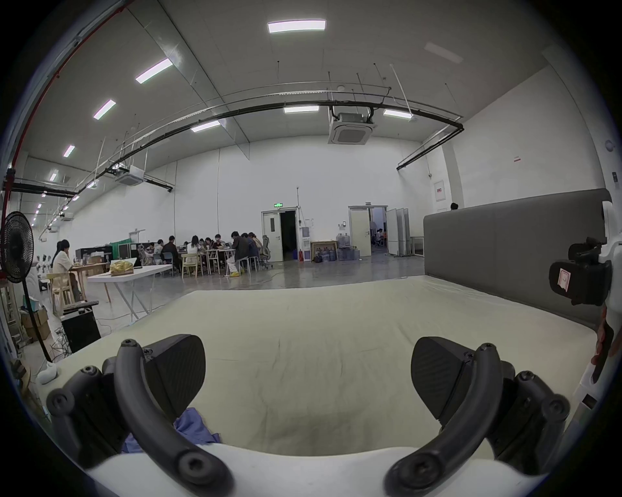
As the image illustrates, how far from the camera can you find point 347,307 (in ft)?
3.000

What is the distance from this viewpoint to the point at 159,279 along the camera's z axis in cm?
442.1

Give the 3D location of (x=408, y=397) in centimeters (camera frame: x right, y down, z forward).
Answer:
(21.7, 33.4, 28.5)

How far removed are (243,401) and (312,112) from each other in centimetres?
741.1

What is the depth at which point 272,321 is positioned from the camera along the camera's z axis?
2.638ft

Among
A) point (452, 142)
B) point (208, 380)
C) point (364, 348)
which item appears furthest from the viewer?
point (452, 142)

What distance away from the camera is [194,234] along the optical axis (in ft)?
23.370

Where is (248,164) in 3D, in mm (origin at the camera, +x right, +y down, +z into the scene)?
(-2681, -3651, 7122)

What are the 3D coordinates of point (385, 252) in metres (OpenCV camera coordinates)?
(3.391, 0.162, 8.024)

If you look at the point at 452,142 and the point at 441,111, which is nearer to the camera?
the point at 441,111

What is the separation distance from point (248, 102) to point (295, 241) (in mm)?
5621

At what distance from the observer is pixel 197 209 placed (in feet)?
23.258

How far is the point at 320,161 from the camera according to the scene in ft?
23.697

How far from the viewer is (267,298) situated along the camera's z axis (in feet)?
3.784

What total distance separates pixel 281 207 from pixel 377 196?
13.404 feet

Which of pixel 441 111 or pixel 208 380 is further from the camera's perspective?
pixel 441 111

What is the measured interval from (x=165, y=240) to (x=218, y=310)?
8893 millimetres

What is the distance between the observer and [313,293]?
119.7 centimetres

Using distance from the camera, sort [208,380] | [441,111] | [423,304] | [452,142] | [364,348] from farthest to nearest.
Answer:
[452,142], [441,111], [423,304], [364,348], [208,380]

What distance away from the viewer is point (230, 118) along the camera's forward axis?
487.2 cm

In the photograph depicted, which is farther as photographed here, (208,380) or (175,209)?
(175,209)

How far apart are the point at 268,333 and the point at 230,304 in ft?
1.608

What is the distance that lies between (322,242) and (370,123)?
445.4 centimetres
